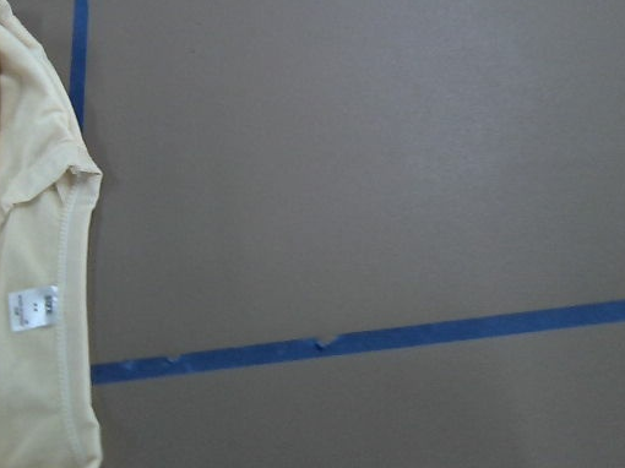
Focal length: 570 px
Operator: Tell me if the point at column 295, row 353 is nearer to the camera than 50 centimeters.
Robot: Yes
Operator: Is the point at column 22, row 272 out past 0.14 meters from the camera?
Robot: Yes
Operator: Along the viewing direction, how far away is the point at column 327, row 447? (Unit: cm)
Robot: 26.3 centimeters
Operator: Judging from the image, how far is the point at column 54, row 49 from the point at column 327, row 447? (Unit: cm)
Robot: 29.5 centimeters
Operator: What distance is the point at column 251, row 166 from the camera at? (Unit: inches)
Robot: 12.4 inches
